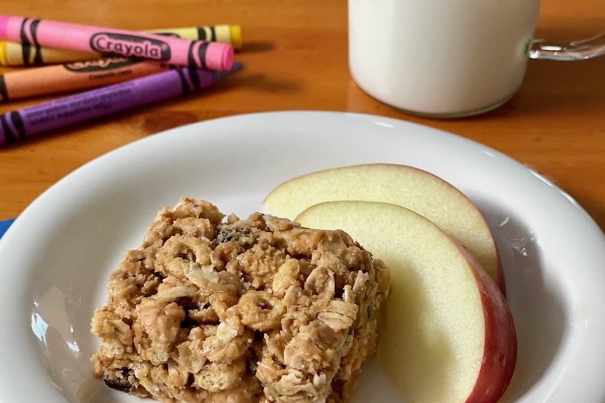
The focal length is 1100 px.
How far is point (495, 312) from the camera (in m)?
0.264
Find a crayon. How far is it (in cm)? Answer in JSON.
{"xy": [90, 105], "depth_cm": 36.2}
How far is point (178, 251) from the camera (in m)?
0.272
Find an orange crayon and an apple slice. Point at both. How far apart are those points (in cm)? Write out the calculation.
Orange crayon: pixel (49, 80), depth ≈ 37.0 cm
Apple slice: pixel (393, 192), depth ≈ 29.7 cm
Gap in the image plane ≈ 11.9 cm
Depth gap = 37.0 - 29.7 = 7.3 cm
Total distance = √(gap in the image plane² + depth gap²) = √(11.9² + 7.3²) = 14.0 cm
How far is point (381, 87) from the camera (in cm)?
35.3
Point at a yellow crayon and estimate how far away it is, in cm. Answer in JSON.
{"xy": [68, 57], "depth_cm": 38.4}
